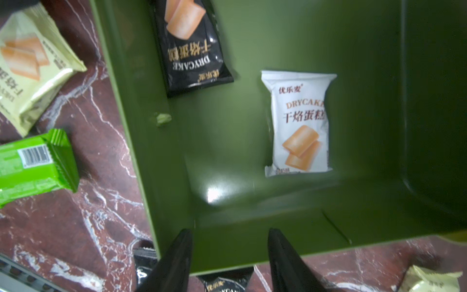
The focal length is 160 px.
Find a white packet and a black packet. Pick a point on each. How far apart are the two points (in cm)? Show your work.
White packet: pixel (300, 148), depth ≈ 12.5 cm
Black packet: pixel (192, 58), depth ≈ 12.0 cm
Gap across the image ≈ 10.2 cm
Depth gap = 12.5 − 12.0 = 0.5 cm
Straight-line distance = √(gap across the image² + depth gap²) = √(10.2² + 0.5²) = 10.2 cm
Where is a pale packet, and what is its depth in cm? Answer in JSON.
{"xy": [39, 62], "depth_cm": 11.8}
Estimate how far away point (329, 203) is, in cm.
14.4
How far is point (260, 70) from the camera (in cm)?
13.5
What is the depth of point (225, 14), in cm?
12.8
